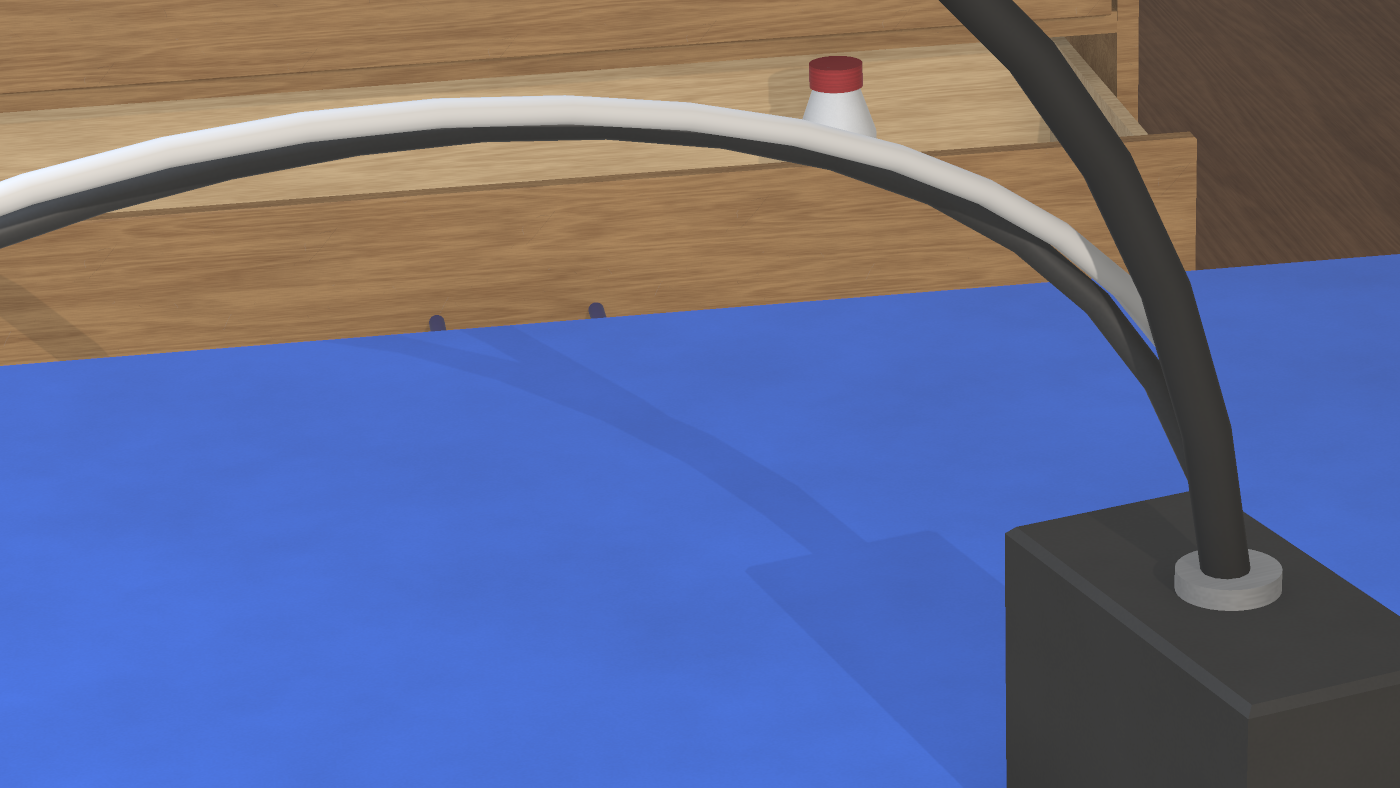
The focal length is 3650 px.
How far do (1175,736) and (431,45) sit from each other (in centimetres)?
124.6

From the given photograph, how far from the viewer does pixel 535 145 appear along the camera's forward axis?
213.0 cm

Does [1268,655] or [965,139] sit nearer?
[1268,655]

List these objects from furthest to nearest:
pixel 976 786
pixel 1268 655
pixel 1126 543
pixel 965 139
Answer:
pixel 965 139 > pixel 976 786 > pixel 1126 543 > pixel 1268 655

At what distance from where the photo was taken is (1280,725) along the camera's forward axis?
0.77 m

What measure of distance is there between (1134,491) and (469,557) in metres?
0.20

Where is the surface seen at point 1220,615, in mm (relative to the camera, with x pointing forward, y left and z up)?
(806, -115, -49)

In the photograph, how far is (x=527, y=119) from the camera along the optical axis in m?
0.70

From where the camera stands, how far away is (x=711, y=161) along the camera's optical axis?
84.55 inches

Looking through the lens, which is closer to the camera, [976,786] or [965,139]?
[976,786]

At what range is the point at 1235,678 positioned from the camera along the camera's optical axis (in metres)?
0.78

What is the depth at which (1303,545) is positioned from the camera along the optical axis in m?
1.04

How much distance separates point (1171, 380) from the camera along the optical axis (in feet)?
2.60

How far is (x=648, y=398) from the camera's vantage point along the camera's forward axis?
1165mm

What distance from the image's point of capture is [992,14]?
744 mm

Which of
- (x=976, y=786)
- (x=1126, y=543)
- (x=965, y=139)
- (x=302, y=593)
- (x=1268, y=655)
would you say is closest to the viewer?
(x=1268, y=655)

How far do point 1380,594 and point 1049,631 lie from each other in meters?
0.19

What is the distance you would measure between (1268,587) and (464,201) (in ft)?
3.46

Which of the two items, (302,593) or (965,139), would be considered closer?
(302,593)

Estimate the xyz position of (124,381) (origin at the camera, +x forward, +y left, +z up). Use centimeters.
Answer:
(119.7, 18.8, 0.4)

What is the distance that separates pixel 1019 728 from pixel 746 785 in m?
0.08

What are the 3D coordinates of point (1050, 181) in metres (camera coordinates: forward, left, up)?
(1.865, -0.179, 0.108)

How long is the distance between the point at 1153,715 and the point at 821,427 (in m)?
0.34
